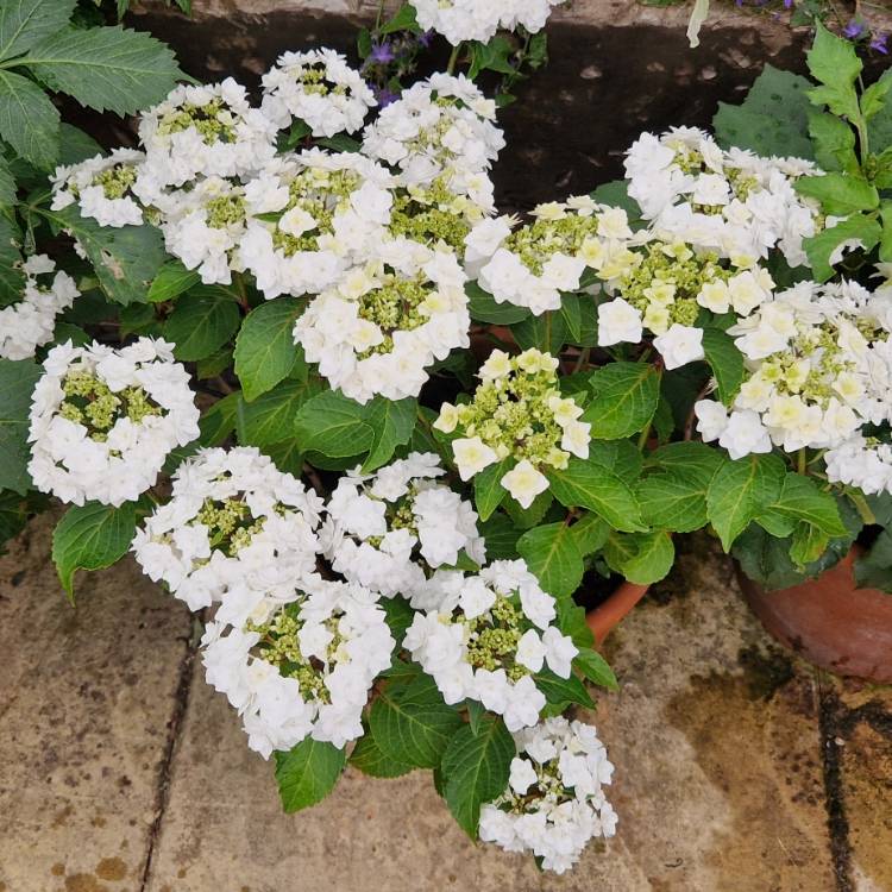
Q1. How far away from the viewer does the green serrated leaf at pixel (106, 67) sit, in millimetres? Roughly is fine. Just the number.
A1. 1147

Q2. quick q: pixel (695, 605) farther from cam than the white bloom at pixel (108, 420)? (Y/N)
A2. Y

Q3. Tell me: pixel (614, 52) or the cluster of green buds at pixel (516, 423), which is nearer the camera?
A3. cluster of green buds at pixel (516, 423)

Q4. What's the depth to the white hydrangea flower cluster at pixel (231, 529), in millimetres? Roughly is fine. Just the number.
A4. 1048

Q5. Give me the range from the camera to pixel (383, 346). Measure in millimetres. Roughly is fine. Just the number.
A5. 1000

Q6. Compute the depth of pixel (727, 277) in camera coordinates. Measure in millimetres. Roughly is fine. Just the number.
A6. 1016

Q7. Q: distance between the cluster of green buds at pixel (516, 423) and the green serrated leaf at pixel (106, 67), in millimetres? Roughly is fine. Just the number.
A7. 454

